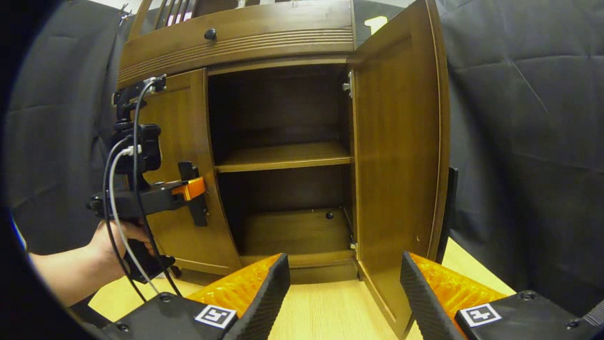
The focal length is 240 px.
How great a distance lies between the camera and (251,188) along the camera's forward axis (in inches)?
32.26

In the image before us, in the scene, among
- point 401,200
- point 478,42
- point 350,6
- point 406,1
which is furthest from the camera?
point 406,1

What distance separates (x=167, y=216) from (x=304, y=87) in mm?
571

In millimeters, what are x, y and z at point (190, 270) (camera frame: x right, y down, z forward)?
(-355, 343, 584)

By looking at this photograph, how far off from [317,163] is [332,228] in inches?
13.20

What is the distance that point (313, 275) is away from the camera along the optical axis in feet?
1.869

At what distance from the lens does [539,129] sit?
0.433 m

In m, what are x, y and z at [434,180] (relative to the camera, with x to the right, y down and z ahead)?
(0.097, 0.009, 0.148)

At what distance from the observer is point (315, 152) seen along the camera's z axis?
512 millimetres

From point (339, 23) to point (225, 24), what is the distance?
211mm

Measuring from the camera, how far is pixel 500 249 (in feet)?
2.096

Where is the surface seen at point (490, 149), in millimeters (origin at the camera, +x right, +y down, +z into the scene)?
(744, -89, 684)

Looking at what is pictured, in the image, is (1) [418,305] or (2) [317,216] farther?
(2) [317,216]

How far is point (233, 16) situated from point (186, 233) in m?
0.505

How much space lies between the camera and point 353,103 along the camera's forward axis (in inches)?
13.94

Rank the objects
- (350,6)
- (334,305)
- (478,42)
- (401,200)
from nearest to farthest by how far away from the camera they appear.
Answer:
(401,200), (350,6), (334,305), (478,42)

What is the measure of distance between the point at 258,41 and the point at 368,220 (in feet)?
1.311

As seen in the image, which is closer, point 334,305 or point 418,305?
point 418,305

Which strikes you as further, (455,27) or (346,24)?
(455,27)

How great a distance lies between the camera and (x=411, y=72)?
15.8 cm

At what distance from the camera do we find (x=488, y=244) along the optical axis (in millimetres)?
710

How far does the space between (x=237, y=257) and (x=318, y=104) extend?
554 millimetres

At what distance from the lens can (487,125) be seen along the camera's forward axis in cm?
68.1
